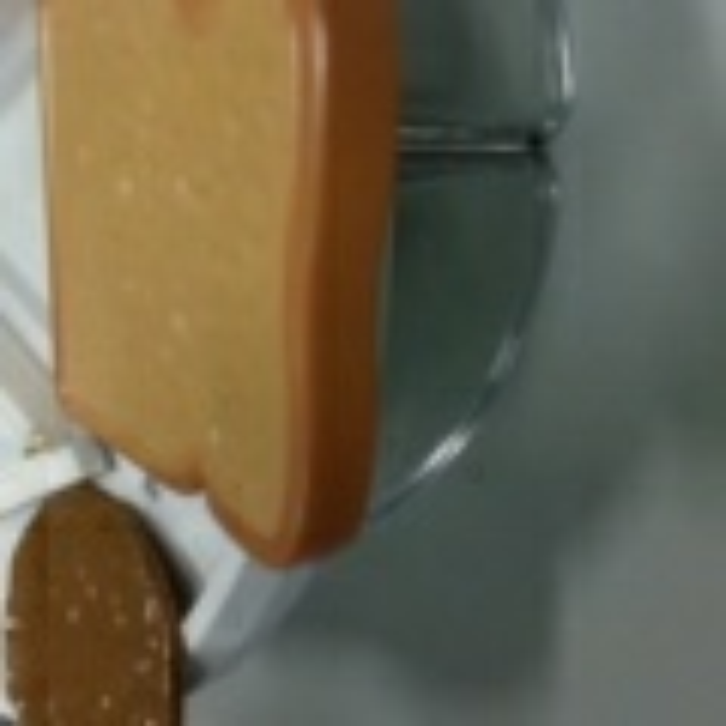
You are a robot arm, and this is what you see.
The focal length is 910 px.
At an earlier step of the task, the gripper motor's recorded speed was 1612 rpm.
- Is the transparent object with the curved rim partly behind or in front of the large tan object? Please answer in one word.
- Behind
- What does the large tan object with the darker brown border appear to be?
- It appears to be a slice of bread, possibly a toy one.
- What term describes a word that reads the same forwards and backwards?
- A palindrome
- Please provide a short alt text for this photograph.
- A close view shows a bread slice in front of a transparent object, with a brown, pale-speckled item at the lower left.
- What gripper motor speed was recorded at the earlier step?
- The recorded gripper motor speed was 1612 rpm.
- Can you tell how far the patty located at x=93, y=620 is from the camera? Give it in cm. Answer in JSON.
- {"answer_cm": 19.5}
